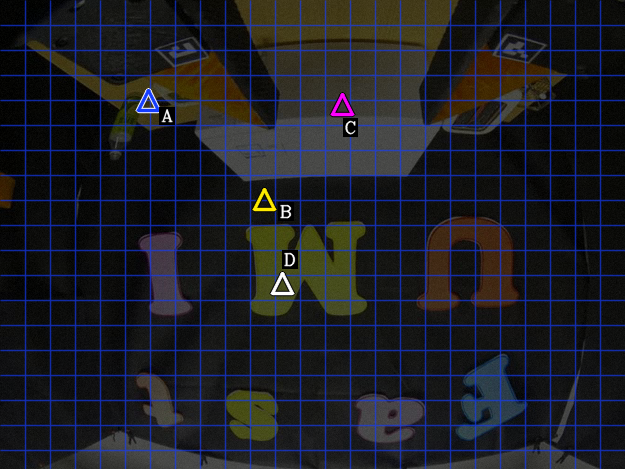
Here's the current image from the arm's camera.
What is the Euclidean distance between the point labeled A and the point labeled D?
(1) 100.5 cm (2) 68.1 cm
(2) 68.1 cm
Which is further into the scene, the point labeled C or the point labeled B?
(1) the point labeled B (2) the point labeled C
(1) the point labeled B
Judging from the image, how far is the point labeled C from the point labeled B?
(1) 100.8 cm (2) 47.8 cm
(2) 47.8 cm
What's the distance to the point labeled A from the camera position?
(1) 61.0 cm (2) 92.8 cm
(1) 61.0 cm
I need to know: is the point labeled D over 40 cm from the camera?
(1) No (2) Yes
(2) Yes
